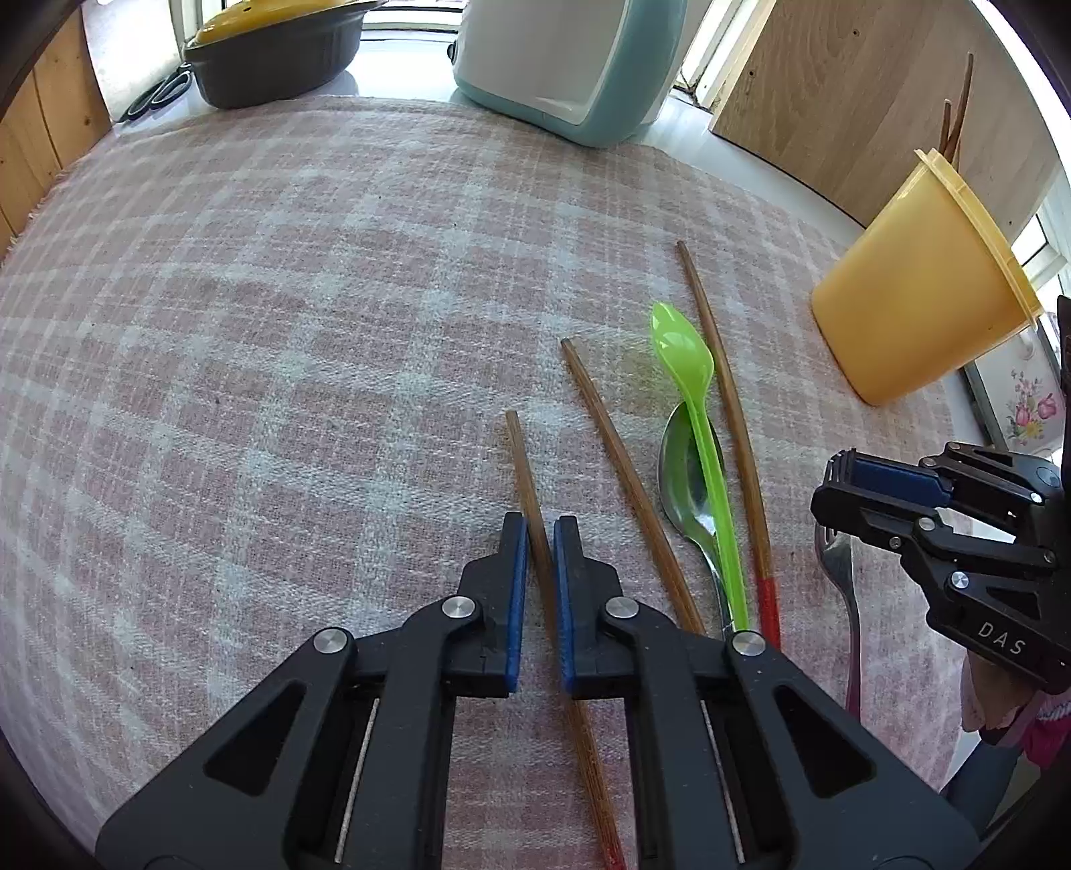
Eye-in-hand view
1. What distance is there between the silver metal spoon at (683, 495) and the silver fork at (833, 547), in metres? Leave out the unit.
0.086
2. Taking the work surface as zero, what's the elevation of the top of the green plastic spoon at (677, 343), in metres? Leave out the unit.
0.022
